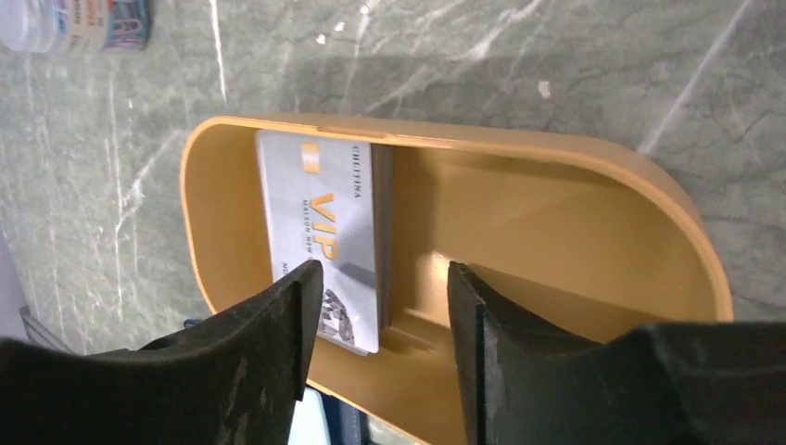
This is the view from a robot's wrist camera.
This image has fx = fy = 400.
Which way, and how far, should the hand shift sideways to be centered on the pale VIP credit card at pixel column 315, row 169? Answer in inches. Something like 1.0 inches to the left.
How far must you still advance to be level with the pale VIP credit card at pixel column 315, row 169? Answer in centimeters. The pale VIP credit card at pixel column 315, row 169 is 2.7 centimeters ahead.
